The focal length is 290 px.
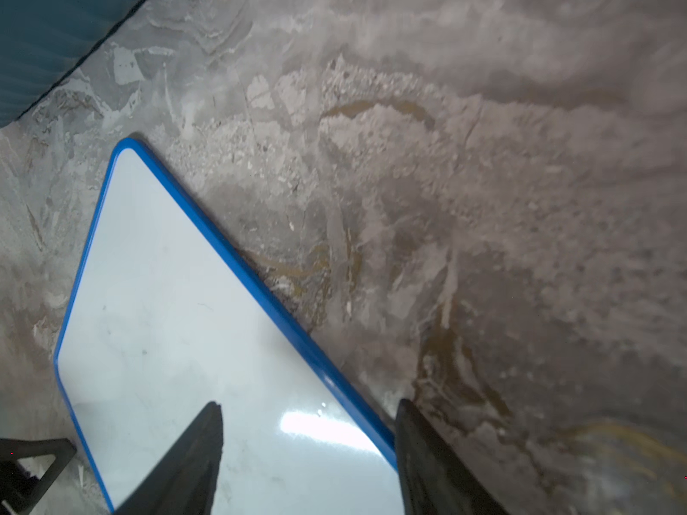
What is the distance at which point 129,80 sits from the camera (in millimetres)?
158

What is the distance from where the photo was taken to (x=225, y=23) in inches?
4.95

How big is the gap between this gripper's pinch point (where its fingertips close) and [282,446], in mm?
47

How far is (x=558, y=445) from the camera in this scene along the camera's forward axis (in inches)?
3.42

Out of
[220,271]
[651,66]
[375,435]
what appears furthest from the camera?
[220,271]

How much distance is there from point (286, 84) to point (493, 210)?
0.292ft

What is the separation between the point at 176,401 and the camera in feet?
0.52

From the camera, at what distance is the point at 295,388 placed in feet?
0.40

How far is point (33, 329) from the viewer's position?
0.25 m

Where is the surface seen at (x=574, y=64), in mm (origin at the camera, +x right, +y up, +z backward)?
(58, 46, -80)

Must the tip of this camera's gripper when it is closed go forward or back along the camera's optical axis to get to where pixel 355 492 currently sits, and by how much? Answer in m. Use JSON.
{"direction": "forward", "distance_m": 0.018}

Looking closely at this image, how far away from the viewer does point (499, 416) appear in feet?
0.30

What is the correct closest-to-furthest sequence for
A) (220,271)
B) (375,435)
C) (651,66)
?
(651,66) < (375,435) < (220,271)

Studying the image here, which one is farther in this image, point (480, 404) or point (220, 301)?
point (220, 301)

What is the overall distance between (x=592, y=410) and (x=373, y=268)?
67mm

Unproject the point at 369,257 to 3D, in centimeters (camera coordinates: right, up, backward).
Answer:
(0.8, 0.0, -10.5)

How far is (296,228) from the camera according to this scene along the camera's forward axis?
0.384 ft

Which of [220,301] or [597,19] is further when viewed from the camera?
[220,301]

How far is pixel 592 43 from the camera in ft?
0.26

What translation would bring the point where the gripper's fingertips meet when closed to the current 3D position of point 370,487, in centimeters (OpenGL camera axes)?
(2.0, -3.0, -1.5)

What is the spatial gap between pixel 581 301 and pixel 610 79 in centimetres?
5.2

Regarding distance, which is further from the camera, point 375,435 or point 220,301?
point 220,301

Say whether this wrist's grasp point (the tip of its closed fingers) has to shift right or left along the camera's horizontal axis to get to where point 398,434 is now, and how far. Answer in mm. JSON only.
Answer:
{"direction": "right", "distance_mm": 28}

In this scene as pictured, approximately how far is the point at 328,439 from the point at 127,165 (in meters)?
0.18

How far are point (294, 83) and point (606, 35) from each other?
92mm

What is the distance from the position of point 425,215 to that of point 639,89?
54 mm

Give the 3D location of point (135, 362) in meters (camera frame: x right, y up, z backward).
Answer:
(-0.135, -0.063, -0.172)
